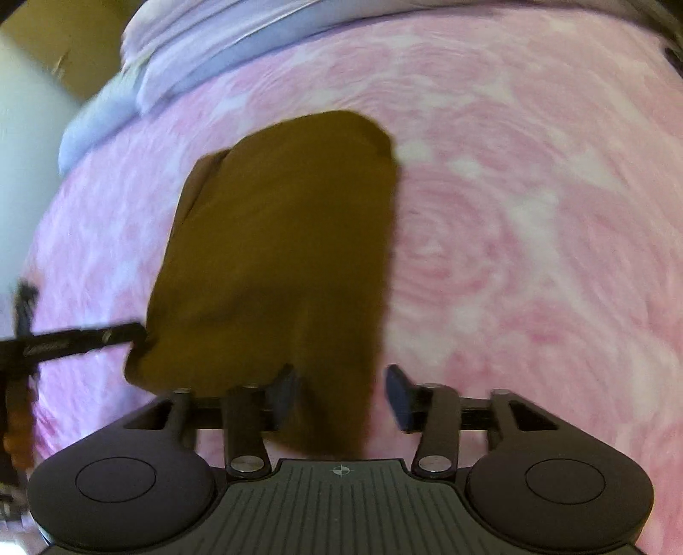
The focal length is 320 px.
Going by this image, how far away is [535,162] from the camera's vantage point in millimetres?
188

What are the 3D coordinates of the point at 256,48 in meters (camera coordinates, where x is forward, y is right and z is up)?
(0.435, -0.166, 0.464)

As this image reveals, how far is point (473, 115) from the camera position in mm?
224

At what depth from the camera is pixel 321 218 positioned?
162mm

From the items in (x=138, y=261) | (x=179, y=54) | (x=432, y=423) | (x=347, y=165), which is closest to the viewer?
(x=432, y=423)

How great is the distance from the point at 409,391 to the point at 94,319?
0.423 meters

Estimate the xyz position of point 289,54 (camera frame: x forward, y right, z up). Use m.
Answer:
(0.409, -0.095, 0.411)

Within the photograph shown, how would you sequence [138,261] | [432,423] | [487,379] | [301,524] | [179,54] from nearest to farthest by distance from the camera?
[301,524] → [432,423] → [487,379] → [138,261] → [179,54]

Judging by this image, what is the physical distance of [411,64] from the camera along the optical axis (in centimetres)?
28.3

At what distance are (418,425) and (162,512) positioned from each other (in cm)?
7.3

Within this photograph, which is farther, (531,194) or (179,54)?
(179,54)

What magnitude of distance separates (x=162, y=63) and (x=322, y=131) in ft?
1.954

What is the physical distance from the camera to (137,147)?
0.522m

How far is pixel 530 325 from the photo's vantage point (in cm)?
14.7

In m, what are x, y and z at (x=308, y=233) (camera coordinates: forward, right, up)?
(0.160, -0.019, 0.034)

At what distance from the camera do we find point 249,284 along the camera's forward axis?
0.523 feet

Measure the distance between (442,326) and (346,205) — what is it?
84mm

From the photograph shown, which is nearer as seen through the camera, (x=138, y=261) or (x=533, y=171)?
(x=533, y=171)

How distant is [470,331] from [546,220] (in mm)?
92

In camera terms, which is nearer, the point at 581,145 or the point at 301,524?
the point at 301,524

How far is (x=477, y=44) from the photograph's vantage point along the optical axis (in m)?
0.263

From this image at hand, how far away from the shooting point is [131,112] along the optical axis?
59.4 cm

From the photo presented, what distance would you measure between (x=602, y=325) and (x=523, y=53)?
31.8 centimetres
